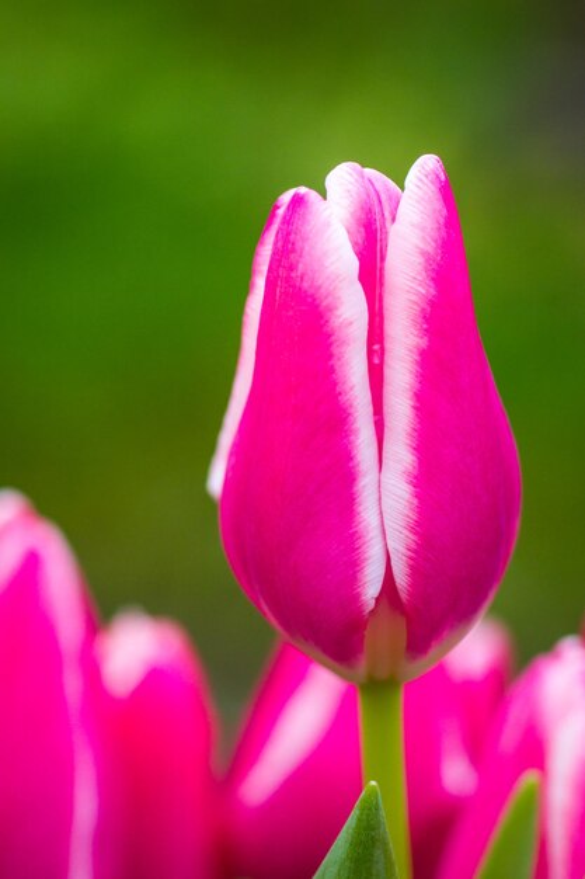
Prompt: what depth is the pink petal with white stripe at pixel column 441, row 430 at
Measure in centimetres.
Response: 34.9cm

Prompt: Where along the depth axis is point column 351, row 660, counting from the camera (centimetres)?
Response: 36.0cm

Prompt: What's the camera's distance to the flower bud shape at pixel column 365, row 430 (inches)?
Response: 13.8in

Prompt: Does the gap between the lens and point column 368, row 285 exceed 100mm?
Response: yes

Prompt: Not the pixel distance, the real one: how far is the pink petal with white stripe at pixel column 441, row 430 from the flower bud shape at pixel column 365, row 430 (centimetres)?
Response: 0.9cm

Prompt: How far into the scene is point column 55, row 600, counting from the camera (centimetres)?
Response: 39.5cm

